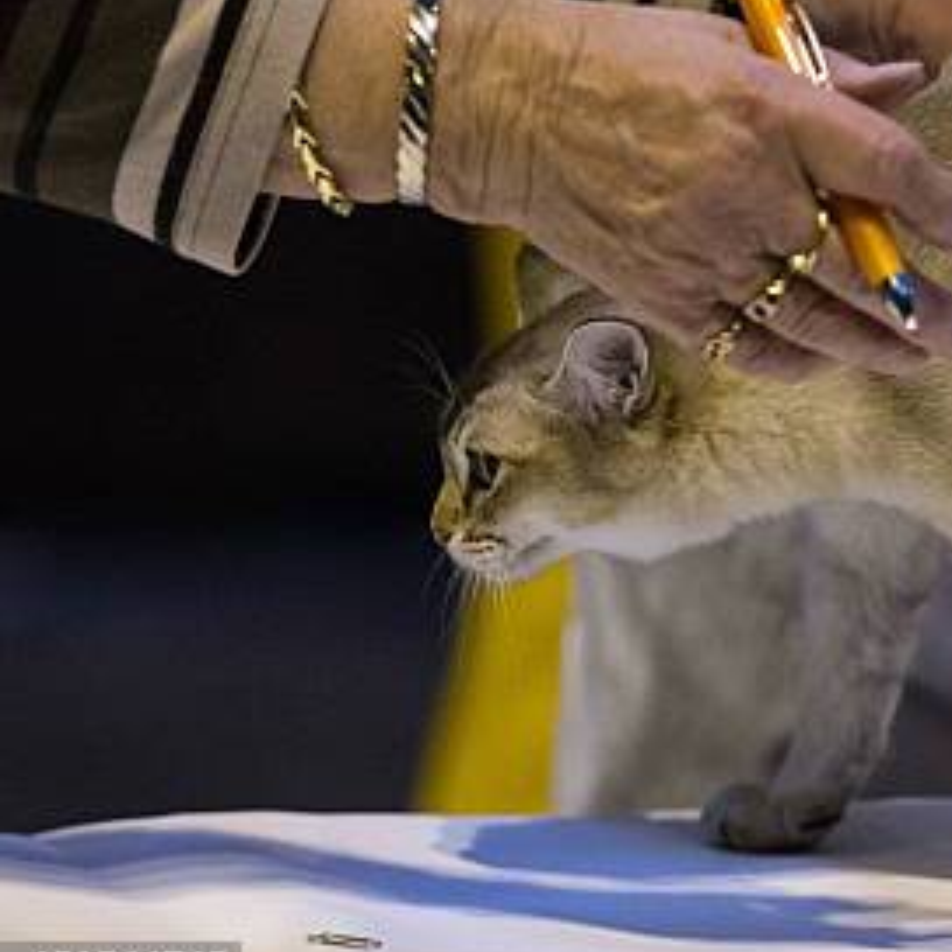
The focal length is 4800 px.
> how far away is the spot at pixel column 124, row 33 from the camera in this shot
About 5.0 feet.
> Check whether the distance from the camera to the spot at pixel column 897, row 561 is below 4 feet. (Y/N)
N.
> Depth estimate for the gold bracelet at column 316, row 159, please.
About 5.0 feet.
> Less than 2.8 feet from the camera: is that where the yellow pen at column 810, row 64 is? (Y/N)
N.
